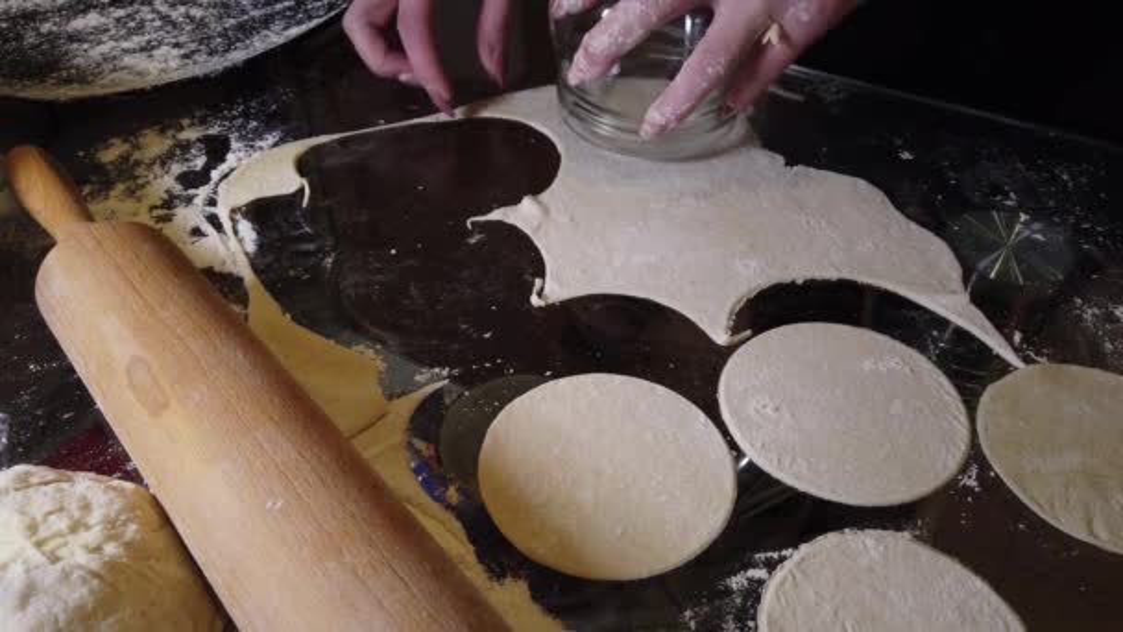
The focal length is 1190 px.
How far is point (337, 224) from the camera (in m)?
0.508
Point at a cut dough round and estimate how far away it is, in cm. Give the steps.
Pixel: (606, 477)
Edges: (481, 461), (736, 494)
Size in pixels = √((736 − 481)² + (494 − 461)²) = 257 px
True size ≈ 9.0 cm
Depth = focal length × true size ÷ size in pixels = 1190 × 9.0 ÷ 257 = 41.7 cm
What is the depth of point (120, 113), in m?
0.565
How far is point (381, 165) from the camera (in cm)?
53.7
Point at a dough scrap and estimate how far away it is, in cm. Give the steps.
Pixel: (695, 220)
Edges: (246, 165), (961, 270)
Size in pixels = √((961 − 246)² + (270 − 165)²) = 723 px
True size ≈ 30.9 cm
Depth = focal length × true size ÷ size in pixels = 1190 × 30.9 ÷ 723 = 50.9 cm
